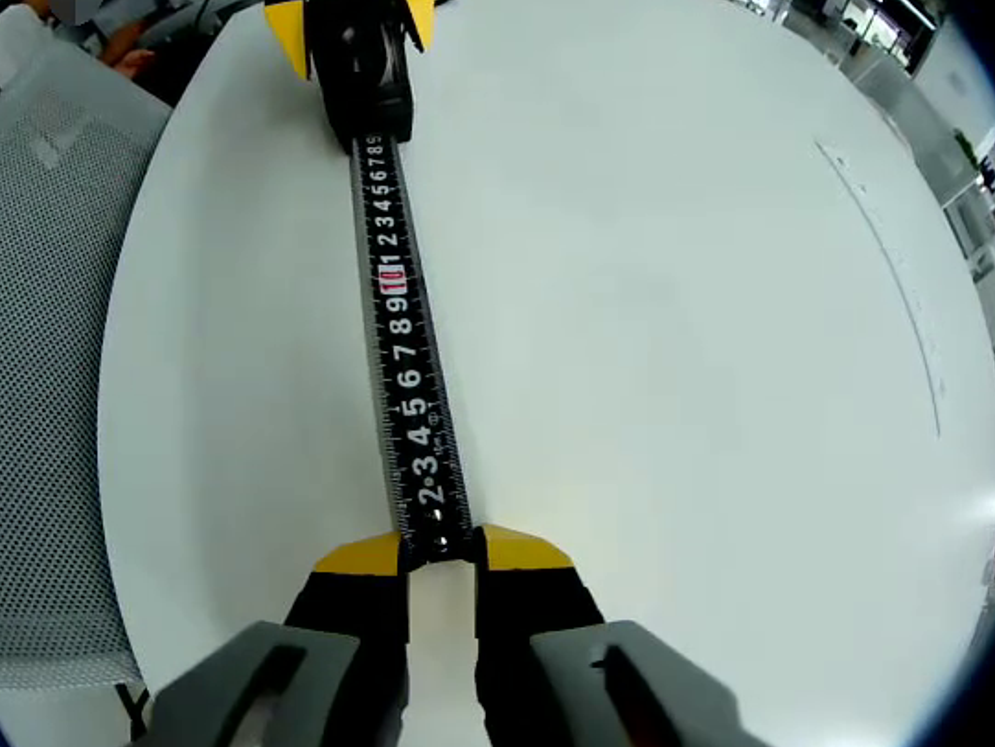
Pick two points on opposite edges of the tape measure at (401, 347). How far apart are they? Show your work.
True size ~ 2.4 cm
Edges: (369, 354), (434, 342)
Apparent size = sqrt((434 - 369)**2 + (354 - 342)**2) = 66 px
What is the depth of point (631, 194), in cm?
17.0
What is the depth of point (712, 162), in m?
0.18
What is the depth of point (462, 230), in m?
0.17
